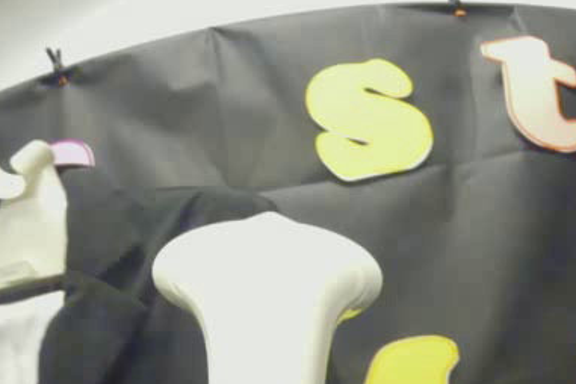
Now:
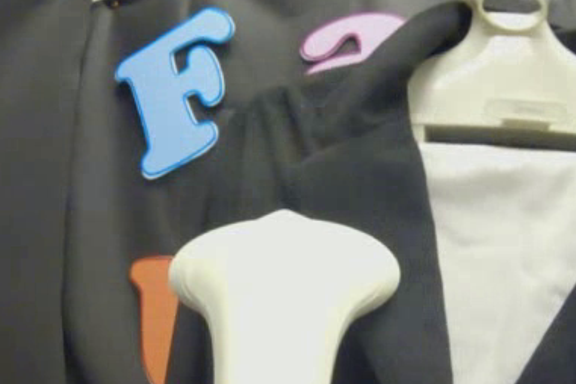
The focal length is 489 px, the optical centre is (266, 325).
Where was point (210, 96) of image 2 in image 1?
out of view
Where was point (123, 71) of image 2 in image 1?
out of view
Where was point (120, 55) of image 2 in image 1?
out of view
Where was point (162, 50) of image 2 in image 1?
out of view
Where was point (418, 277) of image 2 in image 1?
out of view
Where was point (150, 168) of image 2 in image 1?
out of view
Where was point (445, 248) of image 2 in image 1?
out of view
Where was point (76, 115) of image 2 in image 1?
out of view
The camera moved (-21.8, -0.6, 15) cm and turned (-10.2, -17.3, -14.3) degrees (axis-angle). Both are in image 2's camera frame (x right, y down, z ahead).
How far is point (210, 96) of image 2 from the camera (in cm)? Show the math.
Same point in image 1: out of view, so can't triangulate
Depth by eye ≈ 79.3 cm
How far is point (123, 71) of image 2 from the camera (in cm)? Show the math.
Same point in image 1: out of view, so can't triangulate
Depth by eye ≈ 87.4 cm
